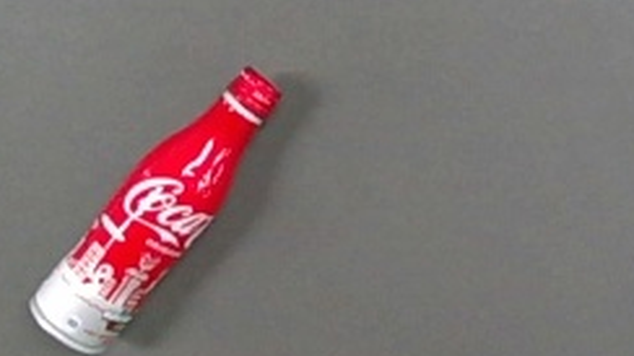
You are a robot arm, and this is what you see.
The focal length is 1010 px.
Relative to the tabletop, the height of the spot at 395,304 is 0.0 cm.
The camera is 59.3 cm above the tabletop.
